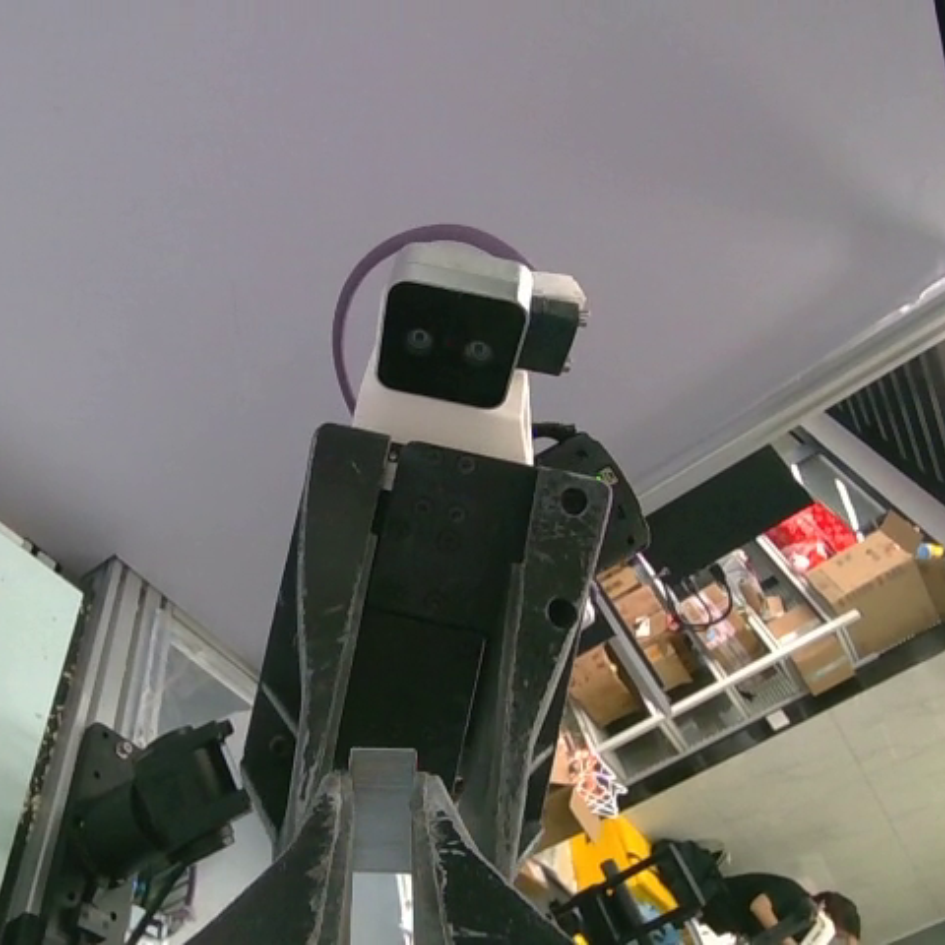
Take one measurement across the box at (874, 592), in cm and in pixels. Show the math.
Real span ≈ 47.1 cm
Endpoints: (848, 547), (903, 641)
Span in pixels = √((903 - 848)² + (641 - 547)²) = 109 px
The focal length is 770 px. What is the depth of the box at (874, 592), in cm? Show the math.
Distance = focal length · real span / span in pixels = 770 · 47.1 / 109 = 332.7 cm
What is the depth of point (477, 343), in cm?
22.0
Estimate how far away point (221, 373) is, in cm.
66.9
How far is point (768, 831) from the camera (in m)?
3.594
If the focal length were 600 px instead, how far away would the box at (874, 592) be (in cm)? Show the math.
Distance = focal length · real span / span in pixels = 600 · 47.1 / 109 = 259.3 cm
